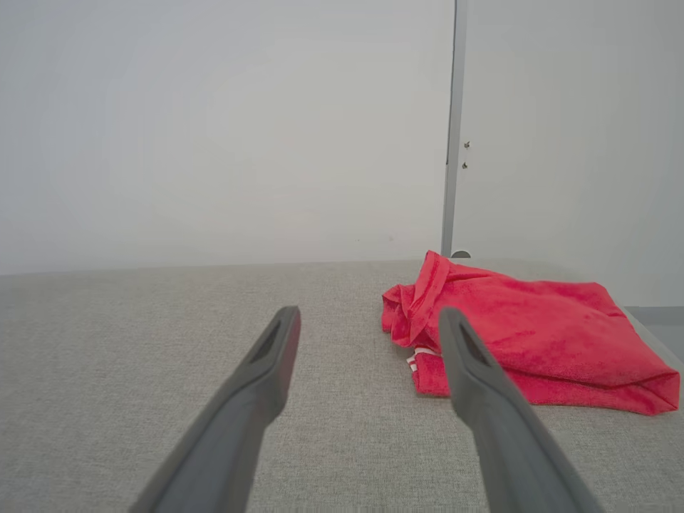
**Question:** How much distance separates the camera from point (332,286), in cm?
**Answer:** 41.8 cm

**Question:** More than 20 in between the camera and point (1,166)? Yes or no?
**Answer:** yes

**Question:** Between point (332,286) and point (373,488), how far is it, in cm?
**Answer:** 23.3 cm

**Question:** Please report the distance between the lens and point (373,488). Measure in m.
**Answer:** 0.213 m

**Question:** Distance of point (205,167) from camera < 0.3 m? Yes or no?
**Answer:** no

